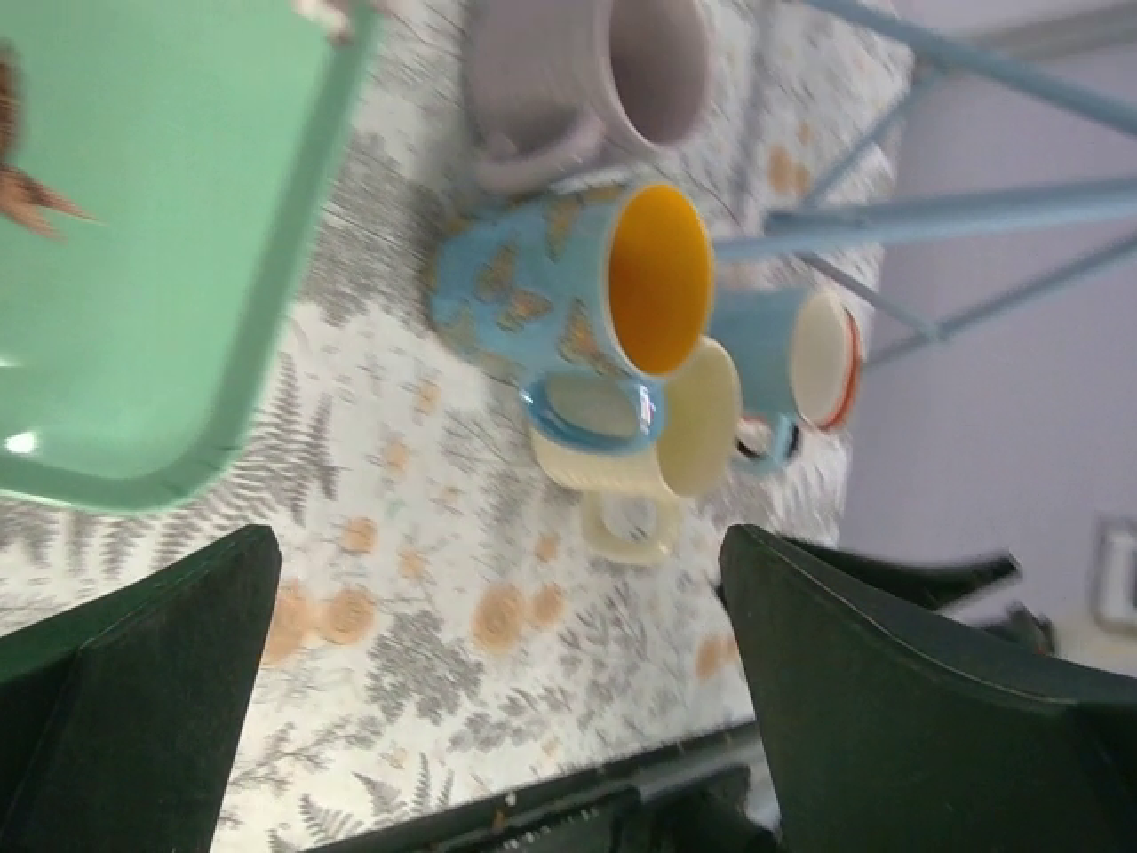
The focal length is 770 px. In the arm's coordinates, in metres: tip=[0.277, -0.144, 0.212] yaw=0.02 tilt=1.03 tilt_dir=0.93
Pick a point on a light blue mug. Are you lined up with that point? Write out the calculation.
Light blue mug: pixel (786, 329)
Going straight down, the gripper lands at: (129, 436)
Offset right in the picture ≈ 0.317 m
Offset up in the picture ≈ 0.042 m
Picture right, in the arm's axes = (cos(yaw), sin(yaw)) = (cos(0.02), sin(0.02)) = (1.000, 0.020)
Picture up, in the arm's axes = (-sin(yaw), cos(yaw)) = (-0.020, 1.000)
Move = offset right × picture right + offset up × picture up = 0.317 × (1.000, 0.020) + 0.042 × (-0.020, 1.000) = (0.316, 0.048) m
Target = tip + move = (0.277, -0.144) + (0.316, 0.048) = (0.593, -0.096) m
Length of the move = √(0.316² + 0.048²) = 0.320 m
Lined up (within 0.02 m)? 0.320 ≥ 0.02, so no
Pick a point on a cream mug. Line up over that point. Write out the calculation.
Cream mug: pixel (613, 478)
Going straight down, the gripper lands at: (129, 436)
Offset right in the picture ≈ 0.232 m
Offset up in the picture ≈ -0.040 m
Picture right, in the arm's axes = (cos(yaw), sin(yaw)) = (cos(0.02), sin(0.02)) = (1.000, 0.020)
Picture up, in the arm's axes = (-sin(yaw), cos(yaw)) = (-0.020, 1.000)
Move = offset right × picture right + offset up × picture up = 0.232 × (1.000, 0.020) + (-0.040) × (-0.020, 1.000) = (0.233, -0.035) m
Target = tip + move = (0.277, -0.144) + (0.233, -0.035) = (0.510, -0.179) m
Length of the move = √(0.233² + (-0.035)²) = 0.236 m
Lined up before the move (within 0.02 m)? 0.236 ≥ 0.02, so no
